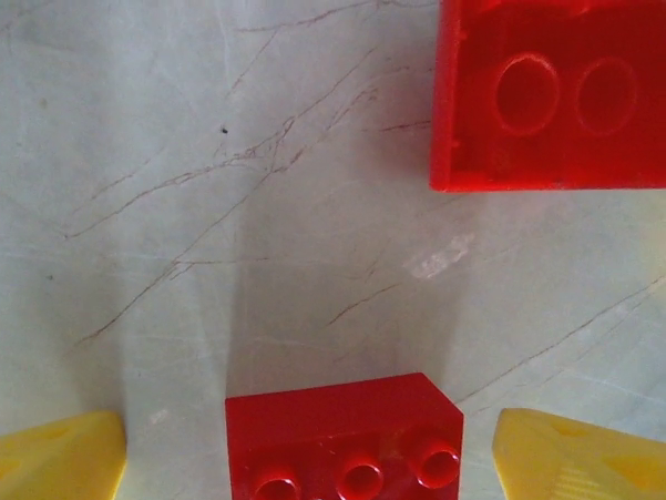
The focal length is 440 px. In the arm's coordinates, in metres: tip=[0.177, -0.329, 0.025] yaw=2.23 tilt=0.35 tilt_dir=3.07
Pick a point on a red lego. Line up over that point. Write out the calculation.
Red lego: pixel (359, 457)
Spot straight below the gripper: (308, 432)
Offset right in the picture ≈ 0.006 m
Offset up in the picture ≈ 0.002 m
Picture right, in the arm's axes = (cos(yaw), sin(yaw)) = (cos(2.23), sin(2.23)) = (-0.612, 0.790)
Picture up, in the arm's axes = (-sin(yaw), cos(yaw)) = (-0.790, -0.612)
Move = offset right * picture right + offset up * picture up = 0.006 * (-0.612, 0.790) + 0.002 * (-0.790, -0.612) = (-0.005, 0.004) m
New position = tip + move = (0.177, -0.329) + (-0.005, 0.004) = (0.172, -0.325) m
Distance to move = sqrt((-0.005)^2 + 0.004^2) = 0.006 m
Lined up before moving (within 0.02 m)? 0.006 < 0.02, so yes
